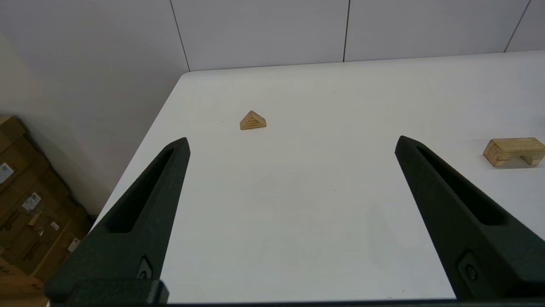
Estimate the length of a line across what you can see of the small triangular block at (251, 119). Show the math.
True size: about 4.1 cm
Edge pixels: (240, 121), (262, 118)
Size in pixels = sqrt((262 - 240)^2 + (121 - 118)^2) = 22 px
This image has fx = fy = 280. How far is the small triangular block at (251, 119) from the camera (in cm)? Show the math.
Distance = focal length * true size / size in pixels = 280 * 4.1 / 22 = 52.2 cm
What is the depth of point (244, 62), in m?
0.704
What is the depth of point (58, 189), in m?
1.041
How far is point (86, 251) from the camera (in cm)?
6.6
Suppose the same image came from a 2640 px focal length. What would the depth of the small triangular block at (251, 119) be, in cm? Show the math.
Distance = focal length * true size / size in pixels = 2640 * 4.1 / 22 = 492.0 cm
